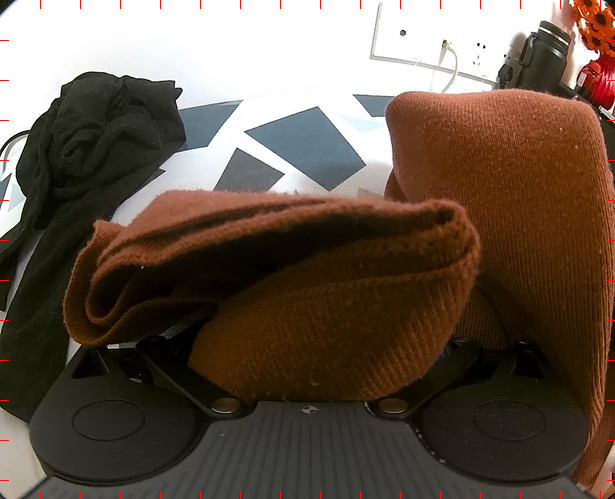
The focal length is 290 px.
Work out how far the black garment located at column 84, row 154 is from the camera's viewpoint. 17.6 cm
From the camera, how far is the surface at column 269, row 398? 6.3 cm
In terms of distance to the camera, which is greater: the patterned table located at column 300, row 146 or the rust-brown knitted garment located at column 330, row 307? the patterned table
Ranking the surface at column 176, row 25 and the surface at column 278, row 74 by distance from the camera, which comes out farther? the surface at column 278, row 74
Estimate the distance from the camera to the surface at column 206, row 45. 27.9 cm
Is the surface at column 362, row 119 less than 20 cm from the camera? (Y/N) N
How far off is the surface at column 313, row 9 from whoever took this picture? 27.5 cm
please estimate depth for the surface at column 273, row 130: 29.5 cm
